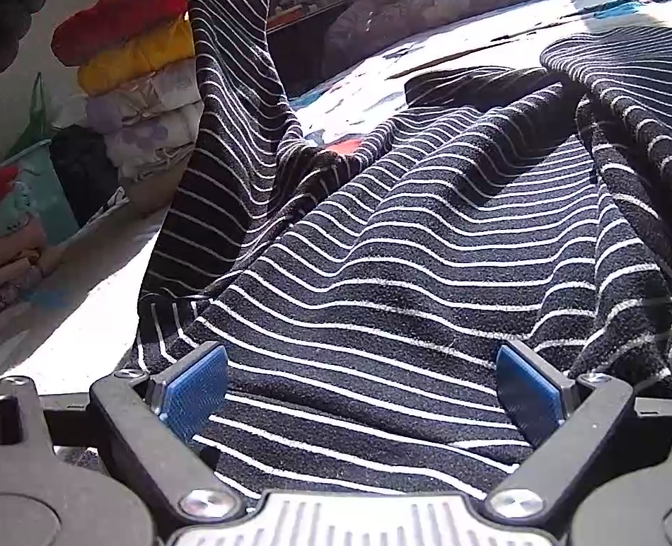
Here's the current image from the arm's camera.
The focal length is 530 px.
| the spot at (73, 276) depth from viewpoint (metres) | 0.50 |
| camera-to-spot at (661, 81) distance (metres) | 0.19 |
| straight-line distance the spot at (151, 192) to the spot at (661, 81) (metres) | 0.57 |
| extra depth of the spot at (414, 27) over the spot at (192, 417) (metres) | 1.24 |
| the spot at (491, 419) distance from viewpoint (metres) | 0.13 |
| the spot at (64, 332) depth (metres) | 0.35 |
